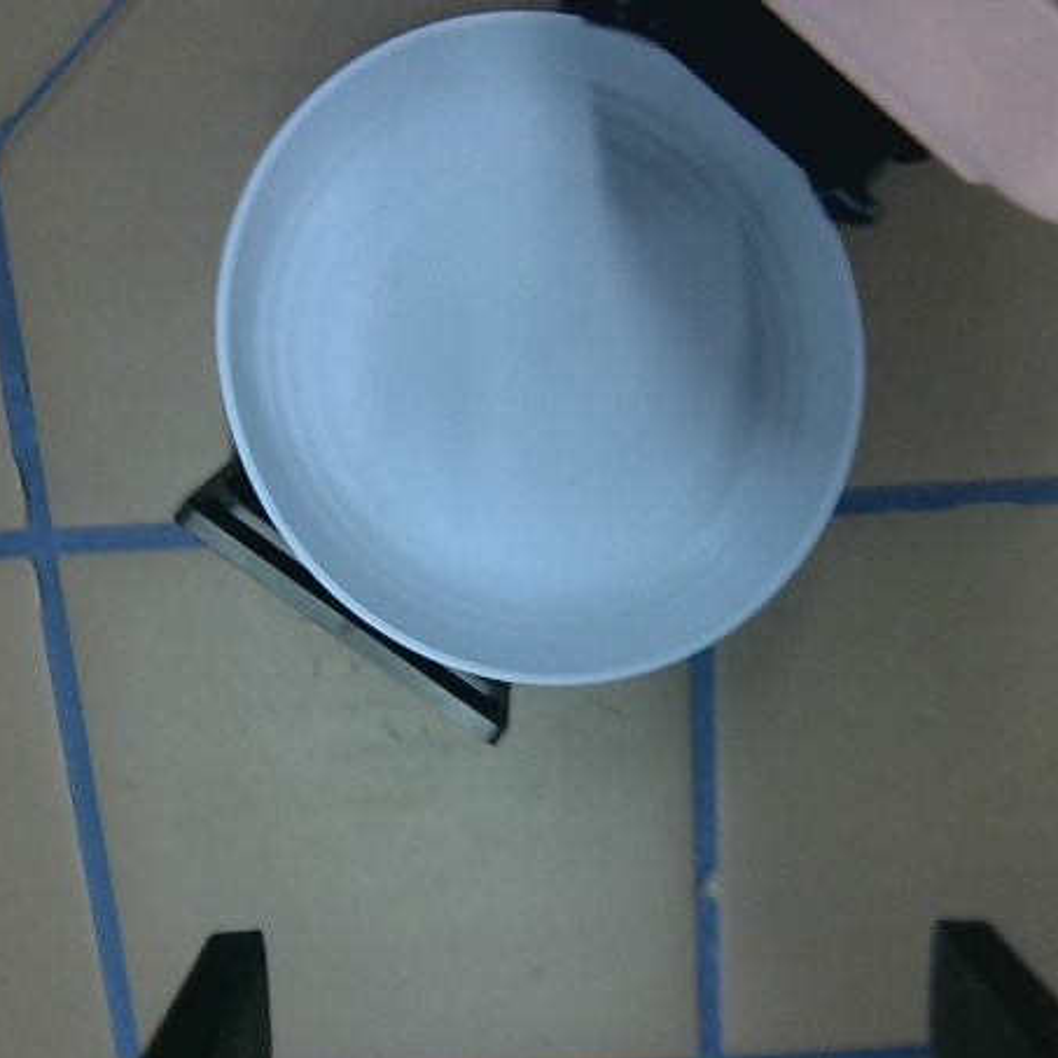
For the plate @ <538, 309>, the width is 20.4 cm.
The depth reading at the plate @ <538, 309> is 36.7 cm.
